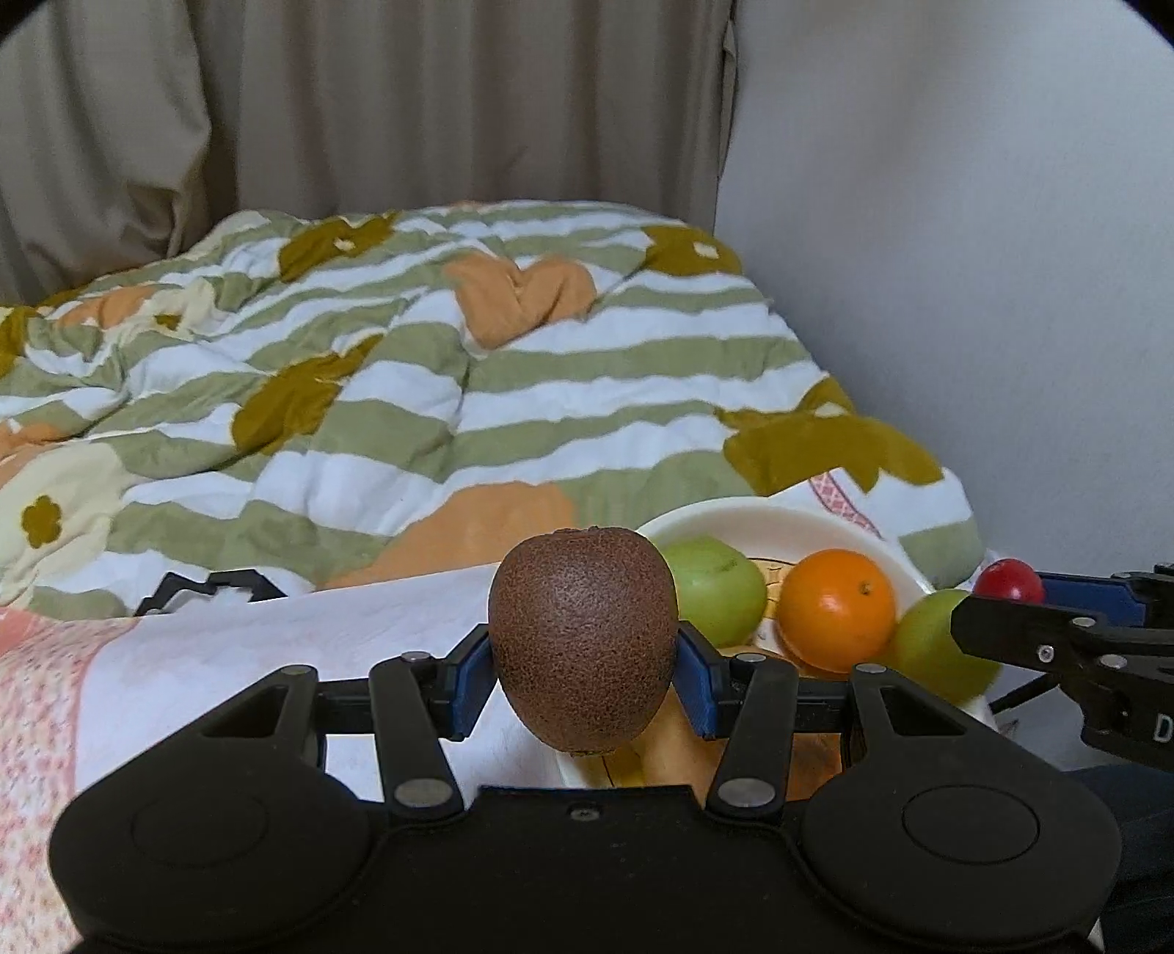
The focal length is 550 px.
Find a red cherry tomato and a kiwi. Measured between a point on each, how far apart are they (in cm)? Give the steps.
Red cherry tomato: at (1009, 577), depth ~ 13.3 cm
Kiwi: at (580, 604), depth ~ 12.7 cm
Difference in the image plane ~ 13.3 cm
Depth difference = 13.3 - 12.7 = 0.6 cm
Distance = sqrt(difference in the image plane**2 + depth difference**2) = sqrt(13.3**2 + 0.6**2) = 13.3 cm
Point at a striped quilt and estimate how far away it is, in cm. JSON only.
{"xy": [365, 398], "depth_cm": 53.0}
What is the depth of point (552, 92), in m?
0.937
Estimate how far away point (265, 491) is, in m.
0.454
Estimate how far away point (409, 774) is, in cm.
6.6
